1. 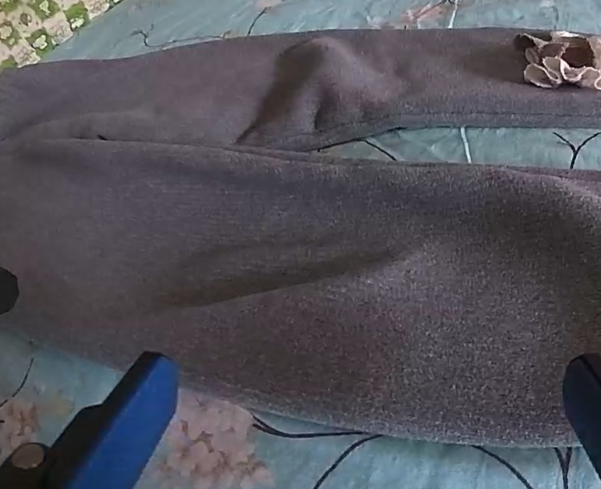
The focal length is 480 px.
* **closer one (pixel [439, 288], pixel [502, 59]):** pixel [439, 288]
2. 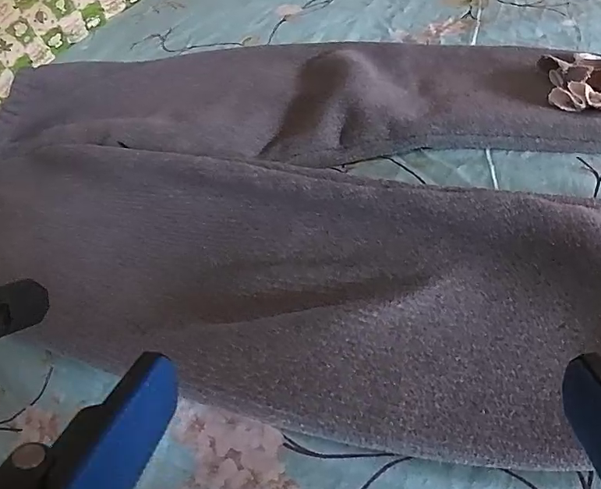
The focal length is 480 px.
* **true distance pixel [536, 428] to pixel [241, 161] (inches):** 8
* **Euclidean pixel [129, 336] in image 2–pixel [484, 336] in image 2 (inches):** 6
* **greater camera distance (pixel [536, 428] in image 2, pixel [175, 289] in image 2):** pixel [175, 289] in image 2
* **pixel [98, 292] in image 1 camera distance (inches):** 9
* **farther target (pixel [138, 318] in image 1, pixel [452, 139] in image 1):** pixel [452, 139] in image 1
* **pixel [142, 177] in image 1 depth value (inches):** 11
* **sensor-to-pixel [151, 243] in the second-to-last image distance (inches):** 9
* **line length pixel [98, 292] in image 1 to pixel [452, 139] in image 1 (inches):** 8
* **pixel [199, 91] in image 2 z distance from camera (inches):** 15
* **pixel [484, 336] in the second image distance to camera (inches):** 6
